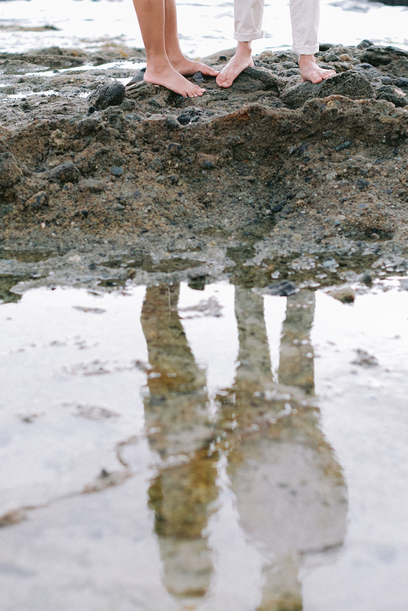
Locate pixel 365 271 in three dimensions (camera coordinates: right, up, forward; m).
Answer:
(0.52, 0.11, 2.05)

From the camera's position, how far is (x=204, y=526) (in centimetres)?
113

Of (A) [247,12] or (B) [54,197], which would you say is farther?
(A) [247,12]

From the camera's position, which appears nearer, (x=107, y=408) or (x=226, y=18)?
(x=107, y=408)

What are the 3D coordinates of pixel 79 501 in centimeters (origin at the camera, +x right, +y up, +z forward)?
(-22, -35, 118)

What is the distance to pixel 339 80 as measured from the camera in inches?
110

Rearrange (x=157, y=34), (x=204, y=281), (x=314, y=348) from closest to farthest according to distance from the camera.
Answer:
(x=314, y=348), (x=204, y=281), (x=157, y=34)

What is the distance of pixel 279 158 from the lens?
103 inches

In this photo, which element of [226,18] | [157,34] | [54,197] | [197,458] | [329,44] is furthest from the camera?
[226,18]

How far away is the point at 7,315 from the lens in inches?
72.3

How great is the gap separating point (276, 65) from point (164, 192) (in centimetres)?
159

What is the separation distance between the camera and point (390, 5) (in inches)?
335

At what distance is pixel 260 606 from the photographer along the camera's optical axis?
991mm

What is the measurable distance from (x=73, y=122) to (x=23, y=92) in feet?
4.69

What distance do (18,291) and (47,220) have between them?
465mm

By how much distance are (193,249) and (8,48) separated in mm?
5185

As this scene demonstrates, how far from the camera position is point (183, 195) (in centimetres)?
246

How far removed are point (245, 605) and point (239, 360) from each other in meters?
0.71

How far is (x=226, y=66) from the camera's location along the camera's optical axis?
3.18m

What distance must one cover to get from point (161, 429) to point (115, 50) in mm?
5168

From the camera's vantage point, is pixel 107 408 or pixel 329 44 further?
pixel 329 44

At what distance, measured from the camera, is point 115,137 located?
2.58m

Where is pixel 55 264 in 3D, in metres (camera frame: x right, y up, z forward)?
(-0.49, 0.14, 2.13)
